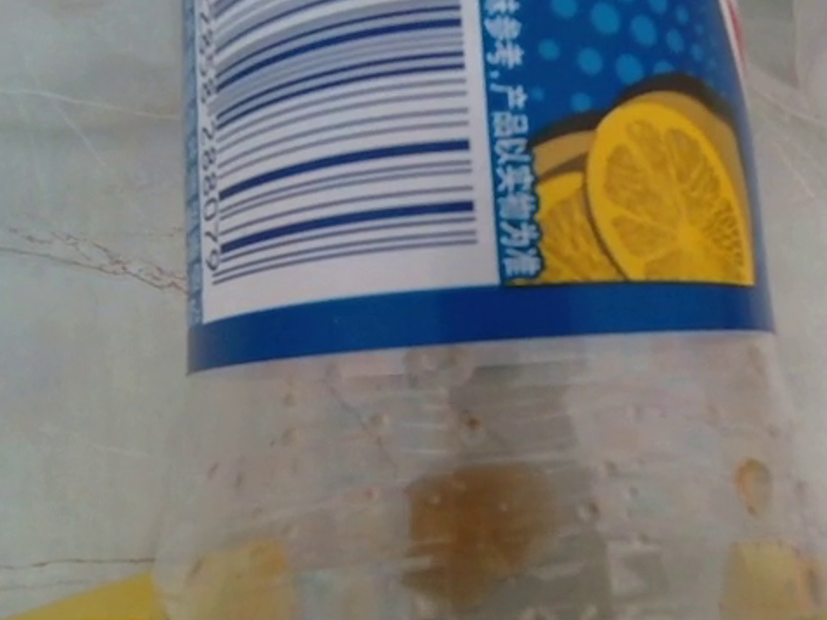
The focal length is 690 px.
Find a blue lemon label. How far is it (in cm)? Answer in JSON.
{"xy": [465, 110], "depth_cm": 5.8}
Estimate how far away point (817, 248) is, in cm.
11.2
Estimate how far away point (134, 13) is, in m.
0.100
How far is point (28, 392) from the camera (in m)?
0.092
